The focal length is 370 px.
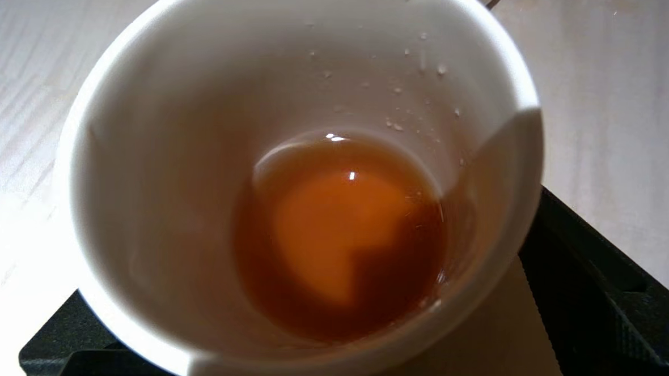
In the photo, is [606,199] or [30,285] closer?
[606,199]

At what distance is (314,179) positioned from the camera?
0.122 meters

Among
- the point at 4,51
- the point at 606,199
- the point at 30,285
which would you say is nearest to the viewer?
the point at 606,199

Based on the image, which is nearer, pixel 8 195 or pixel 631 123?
pixel 631 123

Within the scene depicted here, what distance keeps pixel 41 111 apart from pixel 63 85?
2.0 cm

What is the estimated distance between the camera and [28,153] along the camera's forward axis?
19.8 centimetres

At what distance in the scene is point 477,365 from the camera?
13.5 cm

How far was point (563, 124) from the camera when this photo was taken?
16.3cm

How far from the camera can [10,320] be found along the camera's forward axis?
0.169 meters

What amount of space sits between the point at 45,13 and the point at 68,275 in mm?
175

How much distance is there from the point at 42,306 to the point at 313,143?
0.157m

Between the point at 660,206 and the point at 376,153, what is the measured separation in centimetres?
12.2

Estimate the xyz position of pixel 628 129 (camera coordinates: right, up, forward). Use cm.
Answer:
(12.8, 2.5, 15.7)

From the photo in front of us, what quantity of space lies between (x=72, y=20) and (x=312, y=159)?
0.212 meters

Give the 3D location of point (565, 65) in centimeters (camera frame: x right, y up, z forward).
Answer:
(11.0, 5.9, 17.3)

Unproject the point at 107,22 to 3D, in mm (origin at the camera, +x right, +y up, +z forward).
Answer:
(-140, 102, 222)

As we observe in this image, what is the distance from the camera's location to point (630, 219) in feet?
0.474

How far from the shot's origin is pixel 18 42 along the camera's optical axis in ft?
0.743

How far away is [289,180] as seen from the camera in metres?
0.121

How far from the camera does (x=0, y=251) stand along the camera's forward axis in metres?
0.181

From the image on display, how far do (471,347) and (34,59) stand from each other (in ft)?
0.941

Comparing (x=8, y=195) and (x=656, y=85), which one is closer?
(x=656, y=85)

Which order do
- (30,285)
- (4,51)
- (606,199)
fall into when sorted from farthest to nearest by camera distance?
(4,51) → (30,285) → (606,199)
